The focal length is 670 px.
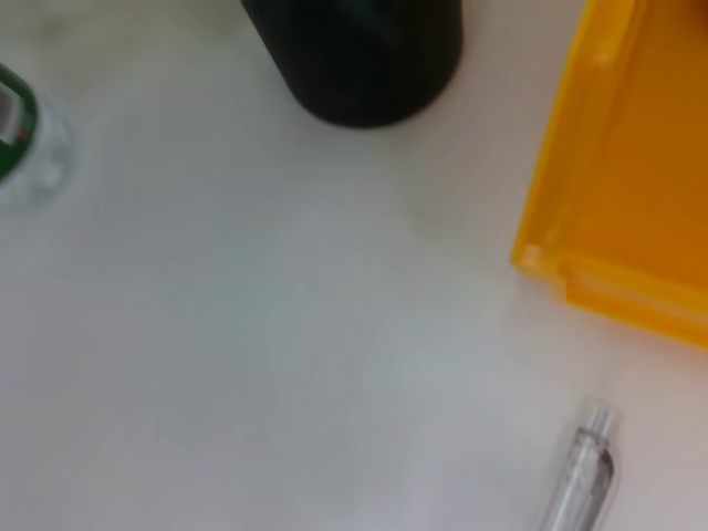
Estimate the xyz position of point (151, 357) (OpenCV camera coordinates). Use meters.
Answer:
(-0.088, 0.038, 0.282)

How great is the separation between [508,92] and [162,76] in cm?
16.3

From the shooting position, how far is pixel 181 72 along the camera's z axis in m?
0.32

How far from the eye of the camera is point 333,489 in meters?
0.25

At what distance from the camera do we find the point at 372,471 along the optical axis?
0.25 m

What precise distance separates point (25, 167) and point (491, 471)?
0.730 ft

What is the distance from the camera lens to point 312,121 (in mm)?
300

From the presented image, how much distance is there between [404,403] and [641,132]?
142 mm

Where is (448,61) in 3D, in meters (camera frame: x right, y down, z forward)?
(0.035, -0.084, 0.274)

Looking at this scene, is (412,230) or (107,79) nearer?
(412,230)

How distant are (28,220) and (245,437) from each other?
14.5 cm

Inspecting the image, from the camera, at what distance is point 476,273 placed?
0.27 m

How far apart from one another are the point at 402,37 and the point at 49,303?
191 millimetres

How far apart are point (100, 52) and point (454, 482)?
26.1cm

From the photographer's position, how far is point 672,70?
27.2 centimetres

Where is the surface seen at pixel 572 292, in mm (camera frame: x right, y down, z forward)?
(72, 9, 230)

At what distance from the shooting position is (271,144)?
11.83 inches

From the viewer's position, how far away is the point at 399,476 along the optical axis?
0.25m

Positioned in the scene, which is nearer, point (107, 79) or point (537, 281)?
point (537, 281)

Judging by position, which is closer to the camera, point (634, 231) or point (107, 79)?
point (634, 231)

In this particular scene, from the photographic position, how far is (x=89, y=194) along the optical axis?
1.021 feet
